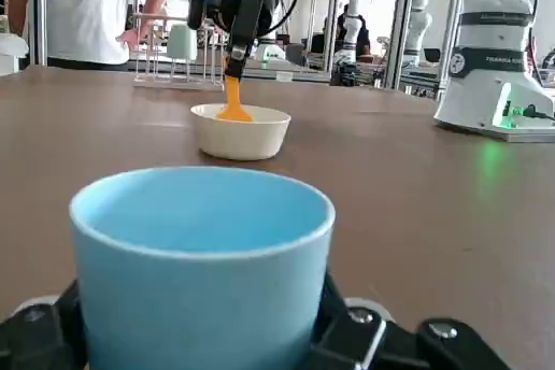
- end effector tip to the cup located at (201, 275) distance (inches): 2.9
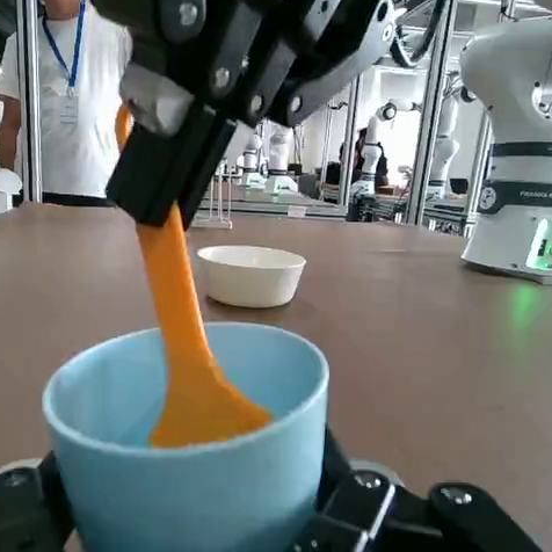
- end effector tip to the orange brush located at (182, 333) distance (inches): 1.8
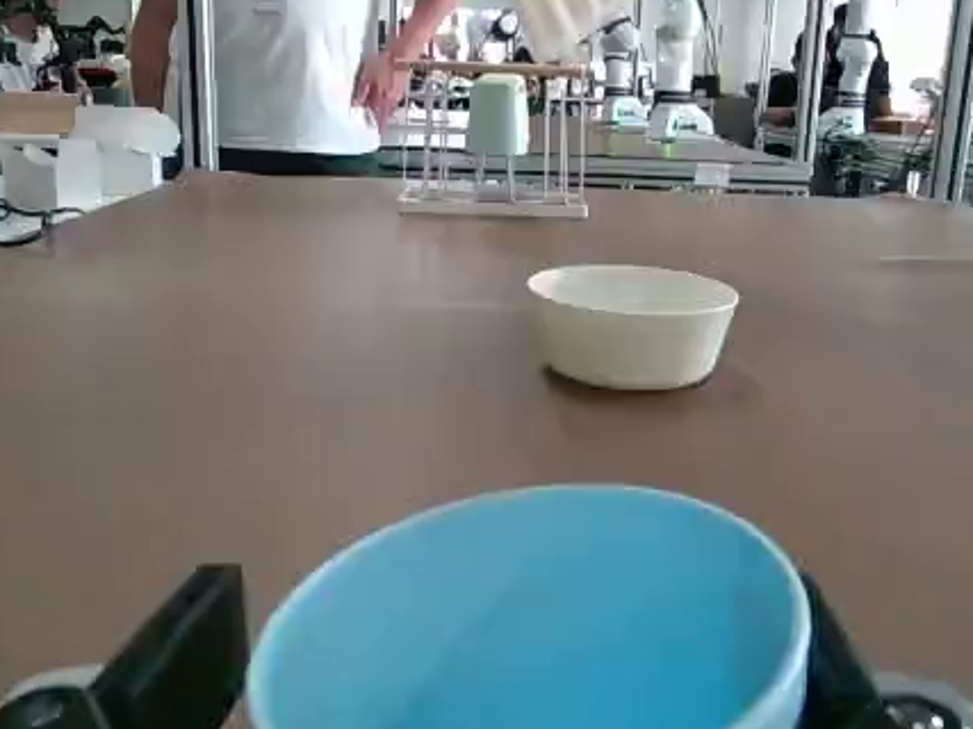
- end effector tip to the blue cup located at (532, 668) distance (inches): 0.6
